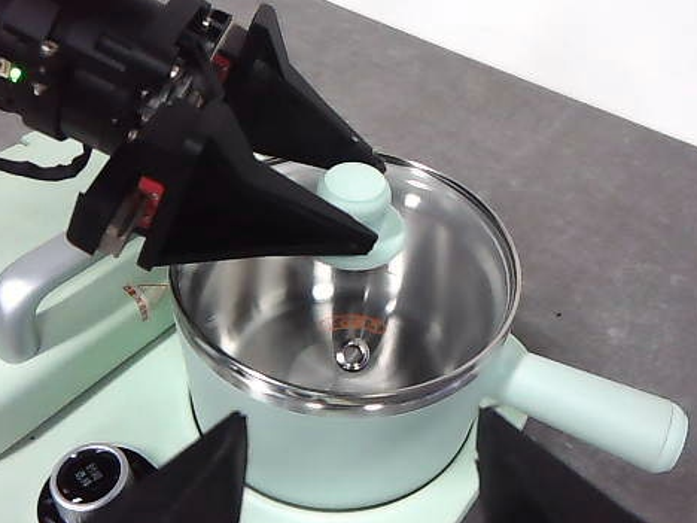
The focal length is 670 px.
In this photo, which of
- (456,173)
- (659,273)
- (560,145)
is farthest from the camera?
(560,145)

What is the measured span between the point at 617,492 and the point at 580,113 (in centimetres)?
42.6

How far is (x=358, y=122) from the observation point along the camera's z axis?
2.153ft

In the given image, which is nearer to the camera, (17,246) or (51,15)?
(51,15)

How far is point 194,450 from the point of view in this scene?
0.342ft

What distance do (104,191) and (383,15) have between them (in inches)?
26.44

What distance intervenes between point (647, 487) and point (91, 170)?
0.392 m

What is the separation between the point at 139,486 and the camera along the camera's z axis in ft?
0.304

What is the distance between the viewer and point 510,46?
2.439ft

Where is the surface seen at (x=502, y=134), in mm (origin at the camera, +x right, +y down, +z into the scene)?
(151, -124, 657)

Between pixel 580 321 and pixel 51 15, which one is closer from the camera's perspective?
pixel 51 15

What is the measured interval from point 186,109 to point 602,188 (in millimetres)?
475

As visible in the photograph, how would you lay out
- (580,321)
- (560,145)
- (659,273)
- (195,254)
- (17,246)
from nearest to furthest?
(195,254)
(17,246)
(580,321)
(659,273)
(560,145)

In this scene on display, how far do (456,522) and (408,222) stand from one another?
147 millimetres

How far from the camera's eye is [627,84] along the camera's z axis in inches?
26.90

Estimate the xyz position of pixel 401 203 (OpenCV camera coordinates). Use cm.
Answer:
(2.7, -3.0, 34.5)

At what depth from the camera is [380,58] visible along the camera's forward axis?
0.753 m

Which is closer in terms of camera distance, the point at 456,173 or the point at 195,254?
the point at 195,254

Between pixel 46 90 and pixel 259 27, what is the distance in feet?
0.294

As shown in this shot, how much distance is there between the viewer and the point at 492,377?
11.63 inches

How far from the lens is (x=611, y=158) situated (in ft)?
2.098

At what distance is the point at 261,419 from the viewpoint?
0.272 metres

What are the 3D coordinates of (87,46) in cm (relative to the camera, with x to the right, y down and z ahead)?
(-8.6, -7.1, 22.6)
